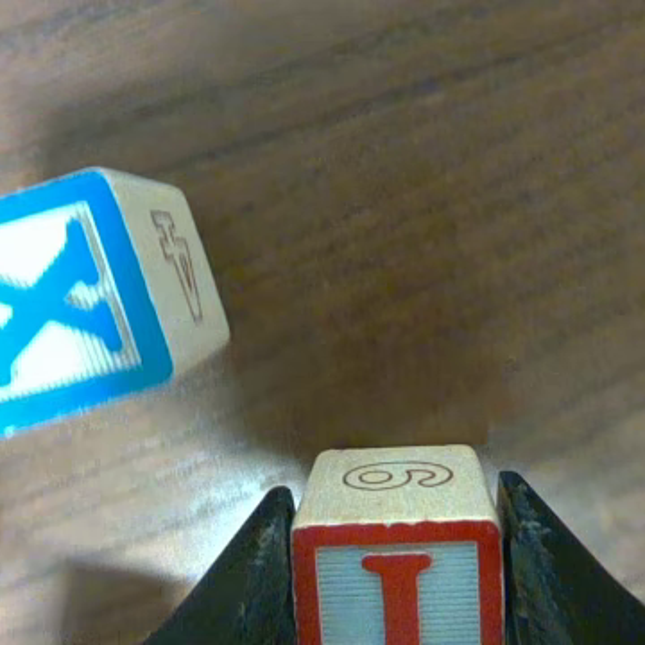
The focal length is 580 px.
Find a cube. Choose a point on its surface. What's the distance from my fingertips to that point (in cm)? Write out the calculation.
Where the fingertips would meet: pixel (380, 533), depth: about 9.5 cm
Cube: pixel (61, 275), depth: about 7.7 cm
Ahead = object depth - fingertip depth = 7.7 - 9.5 = -1.8 cm
Right of the fingertips: about -4.2 cm
Down from the fingertips: about -4.1 cm
Distance = sqrt(ahead^2 + right^2 + down^2) = sqrt((-1.8)^2 + (-4.2)^2 + (-4.1)^2) = 6.1 cm
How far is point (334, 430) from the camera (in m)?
0.11
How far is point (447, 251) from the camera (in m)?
0.11
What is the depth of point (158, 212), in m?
0.09
